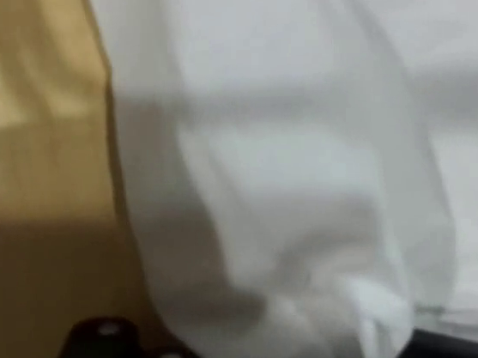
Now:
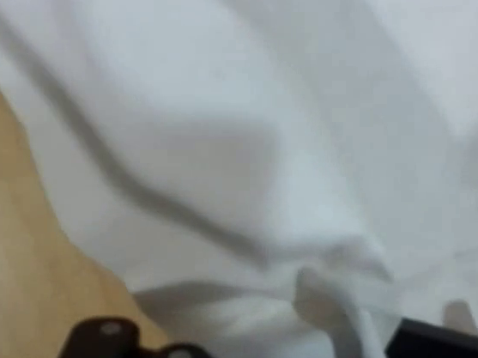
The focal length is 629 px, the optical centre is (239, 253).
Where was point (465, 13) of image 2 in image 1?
out of view
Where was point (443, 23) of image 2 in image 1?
out of view
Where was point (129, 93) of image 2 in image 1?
out of view
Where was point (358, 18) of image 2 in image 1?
out of view
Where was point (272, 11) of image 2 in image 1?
out of view
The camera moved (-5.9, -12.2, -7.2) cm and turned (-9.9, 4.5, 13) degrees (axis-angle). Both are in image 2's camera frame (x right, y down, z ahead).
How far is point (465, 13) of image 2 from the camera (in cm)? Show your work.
Same point in image 1: out of view, so can't triangulate
Estimated depth ≈ 17.5 cm
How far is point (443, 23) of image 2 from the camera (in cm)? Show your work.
Same point in image 1: out of view, so can't triangulate
Estimated depth ≈ 17.4 cm
